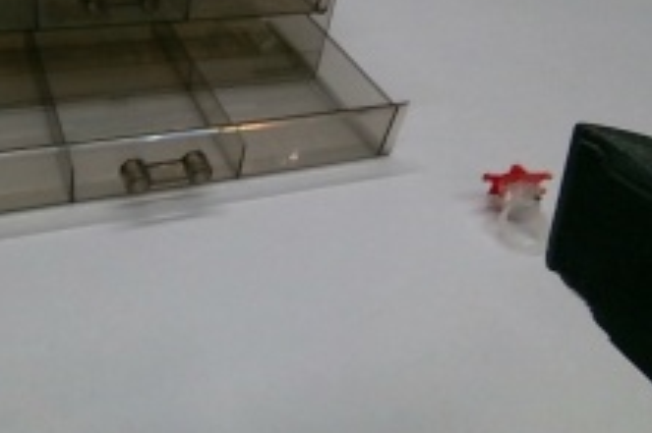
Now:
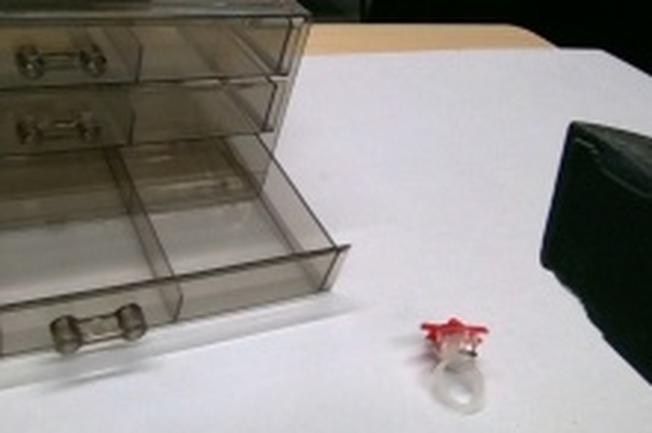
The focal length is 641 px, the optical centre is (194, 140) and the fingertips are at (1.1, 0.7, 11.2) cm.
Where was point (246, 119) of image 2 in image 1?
out of view
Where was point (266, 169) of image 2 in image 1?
[321, 48]
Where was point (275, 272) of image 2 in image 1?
[335, 133]
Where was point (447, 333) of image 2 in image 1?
[510, 181]
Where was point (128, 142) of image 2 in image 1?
[185, 18]
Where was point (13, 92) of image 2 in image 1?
out of view
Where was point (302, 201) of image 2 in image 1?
[355, 66]
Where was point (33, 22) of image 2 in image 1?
out of view
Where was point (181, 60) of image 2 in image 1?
out of view
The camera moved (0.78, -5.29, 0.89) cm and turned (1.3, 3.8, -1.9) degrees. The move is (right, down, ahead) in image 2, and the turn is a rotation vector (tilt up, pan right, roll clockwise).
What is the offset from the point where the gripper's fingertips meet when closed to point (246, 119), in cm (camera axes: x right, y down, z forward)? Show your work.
Same point in image 1: out of view, so can't triangulate
Depth ≈ 31.8 cm
Right of the camera = (x − centre x) × depth / focal length = (246 − 194) × 31.8 / 641 = 2.6 cm
Down from the camera = (y − centre y) × depth / focal length = (119 − 140) × 31.8 / 641 = -1.0 cm
Offset = (right, down, depth) − fingertips = (2.6, -1.0, 31.8) − (1.1, 0.7, 11.2) = (1.5, -1.7, 20.6) cm
Between the fingers? no
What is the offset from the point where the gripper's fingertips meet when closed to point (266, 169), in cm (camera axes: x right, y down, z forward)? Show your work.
Same point in image 1: (321, 48)
Lens distortion: small
Corrected for the turn = (321, 48) rotated by (-1.3, -3.8, 1.9) degrees = (280, 67)
Disparity in y = 67 − 169 = -102 px
Pixels from centre = 67 − 140 = -73 px
Depth = (focal length × move down − pixels from centre × move ahead) / disparity = (641 × (-5.29) − (-73) × 0.89) / (-102) = (-3390.89 − (-64.97)) / (-102) = -3325.92 / (-102) = 32.6 cm
Right of the camera = (x − centre x) × depth / focal length = (266 − 194) × 32.6 / 641 = 3.7 cm
Down from the camera = (y − centre y) × depth / focal length = (169 − 140) × 32.6 / 641 = 1.5 cm
Offset = (right, down, depth) − fingertips = (3.7, 1.5, 32.6) − (1.1, 0.7, 11.2) = (2.6, 0.8, 21.4) cm
Between the fingers? no
